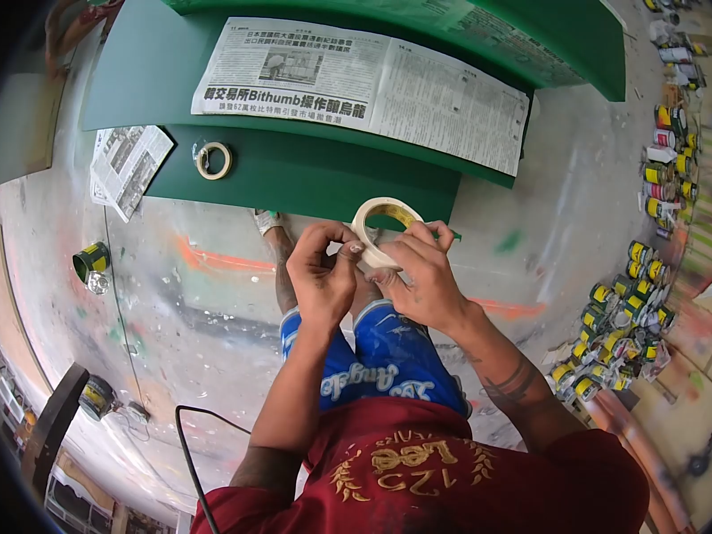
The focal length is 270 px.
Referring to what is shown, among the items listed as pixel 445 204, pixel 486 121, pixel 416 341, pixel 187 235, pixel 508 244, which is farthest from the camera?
pixel 508 244

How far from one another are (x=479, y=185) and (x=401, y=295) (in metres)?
1.008

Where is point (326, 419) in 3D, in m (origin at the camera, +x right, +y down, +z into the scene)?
(-0.059, 0.276, 0.439)

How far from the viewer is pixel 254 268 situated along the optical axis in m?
1.173

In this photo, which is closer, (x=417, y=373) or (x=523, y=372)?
(x=523, y=372)

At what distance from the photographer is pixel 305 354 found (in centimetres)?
33.0

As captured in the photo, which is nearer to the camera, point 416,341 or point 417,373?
point 417,373

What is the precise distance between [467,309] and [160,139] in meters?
0.857

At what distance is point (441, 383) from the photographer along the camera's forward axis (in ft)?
1.637

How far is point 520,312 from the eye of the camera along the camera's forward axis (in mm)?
1458

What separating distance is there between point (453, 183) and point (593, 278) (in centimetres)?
157.5

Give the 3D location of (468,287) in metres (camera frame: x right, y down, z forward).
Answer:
(0.592, 0.111, 1.363)

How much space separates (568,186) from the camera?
111.6 centimetres

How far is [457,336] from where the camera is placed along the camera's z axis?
1.064ft

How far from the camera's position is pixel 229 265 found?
3.776 feet

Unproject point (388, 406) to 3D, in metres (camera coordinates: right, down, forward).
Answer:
(0.051, 0.243, 0.429)

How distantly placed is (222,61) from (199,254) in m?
0.963

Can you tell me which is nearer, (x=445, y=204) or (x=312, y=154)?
(x=312, y=154)

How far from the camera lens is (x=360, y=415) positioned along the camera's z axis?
1.391 ft

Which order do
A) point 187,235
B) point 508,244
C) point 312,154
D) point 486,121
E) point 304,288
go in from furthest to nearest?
point 508,244 > point 187,235 > point 312,154 > point 486,121 > point 304,288

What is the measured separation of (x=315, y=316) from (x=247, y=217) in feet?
2.973

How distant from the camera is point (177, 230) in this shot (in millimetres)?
1062

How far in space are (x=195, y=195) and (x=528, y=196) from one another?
141.4 centimetres
